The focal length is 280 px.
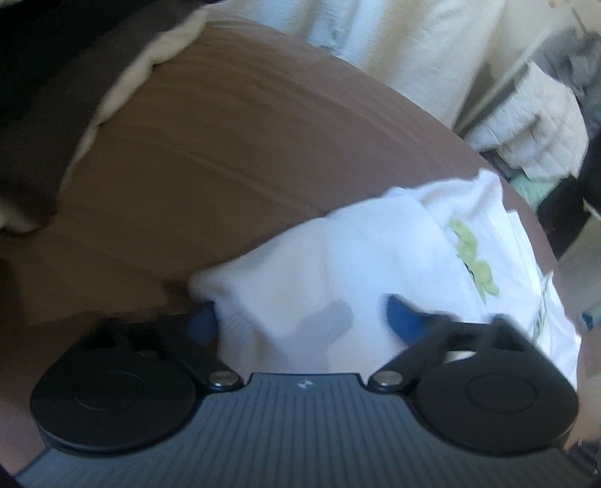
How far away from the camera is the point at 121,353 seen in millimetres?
63

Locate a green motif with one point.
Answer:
(482,273)

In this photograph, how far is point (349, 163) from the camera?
0.225 meters

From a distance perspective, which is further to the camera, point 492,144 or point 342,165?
point 492,144

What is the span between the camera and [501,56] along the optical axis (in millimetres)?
703

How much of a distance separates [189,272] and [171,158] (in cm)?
7.9

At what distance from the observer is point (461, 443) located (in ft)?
0.128

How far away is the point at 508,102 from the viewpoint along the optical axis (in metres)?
0.749

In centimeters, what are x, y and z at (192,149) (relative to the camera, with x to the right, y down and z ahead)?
(-7.4, -6.3, 17.2)

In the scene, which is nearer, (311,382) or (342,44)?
(311,382)

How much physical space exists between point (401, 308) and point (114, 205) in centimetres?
16.8

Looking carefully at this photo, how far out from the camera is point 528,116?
2.397ft

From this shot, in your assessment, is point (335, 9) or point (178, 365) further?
point (335, 9)

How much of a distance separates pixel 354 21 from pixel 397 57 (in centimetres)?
17.0

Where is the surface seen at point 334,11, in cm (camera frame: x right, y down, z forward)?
(8.4, -61.3, 55.4)

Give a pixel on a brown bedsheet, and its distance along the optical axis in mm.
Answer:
(225, 150), 182 mm

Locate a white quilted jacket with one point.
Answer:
[533,131]

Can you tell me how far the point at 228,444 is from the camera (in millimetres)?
42

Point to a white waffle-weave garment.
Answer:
(338, 263)

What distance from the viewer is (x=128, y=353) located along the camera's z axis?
0.208 ft

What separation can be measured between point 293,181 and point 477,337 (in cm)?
15.1
